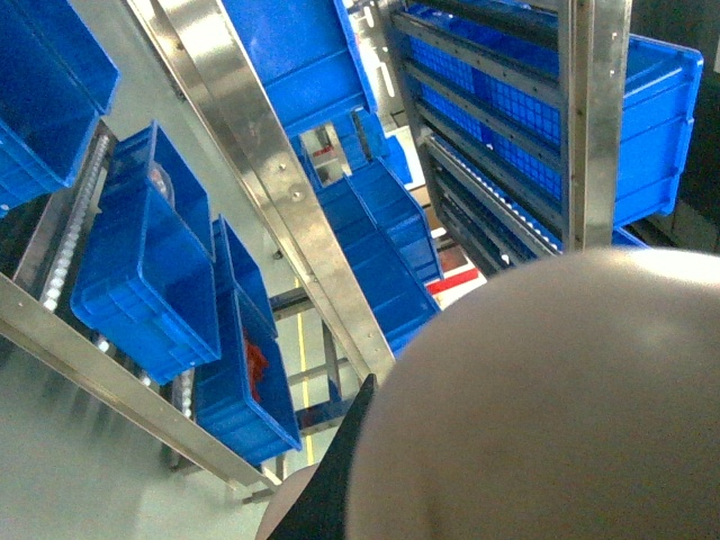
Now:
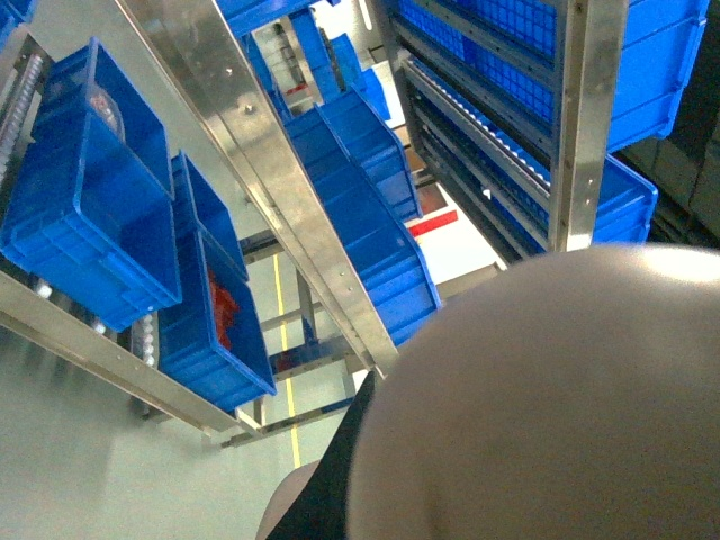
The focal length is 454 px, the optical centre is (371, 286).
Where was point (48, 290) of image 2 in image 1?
[107, 345]
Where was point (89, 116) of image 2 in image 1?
[149, 190]
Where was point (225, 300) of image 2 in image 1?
[256, 356]
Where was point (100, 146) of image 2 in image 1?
[155, 215]
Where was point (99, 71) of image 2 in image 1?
[157, 149]
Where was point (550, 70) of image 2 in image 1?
[558, 157]
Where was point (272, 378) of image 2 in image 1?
[298, 433]
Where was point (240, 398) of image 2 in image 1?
[266, 452]
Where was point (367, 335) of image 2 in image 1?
hidden
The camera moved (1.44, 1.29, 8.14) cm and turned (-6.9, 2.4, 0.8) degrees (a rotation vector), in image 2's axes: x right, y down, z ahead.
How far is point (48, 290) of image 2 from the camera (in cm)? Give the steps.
Match in image 1: (107, 345)
Lens distortion: small
Corrected for the turn = (107, 345) rotated by (6.9, -2.4, -0.8) degrees = (84, 295)
Shift in x = 84 - 48 = 36 px
Pixels from centre = 84 - 371 = -287 px
Depth = (focal length * move right - pixels from centre * move ahead) / shift = (454 * 1.44 - (-287) * 8.14) / 36 = (653.76 - (-2336.18)) / 36 = 2989.94 / 36 = 83.1 cm
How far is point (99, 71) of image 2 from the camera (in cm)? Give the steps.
Match in image 1: (157, 149)
Lens distortion: small
Corrected for the turn = (157, 149) rotated by (6.9, -2.4, -0.8) degrees = (120, 86)
Shift in x = 120 - 99 = 21 px
Pixels from centre = 120 - 371 = -251 px
Depth = (focal length * move right - pixels from centre * move ahead) / shift = (454 * 1.44 - (-251) * 8.14) / 21 = (653.76 - (-2043.14)) / 21 = 2696.9 / 21 = 128.4 cm
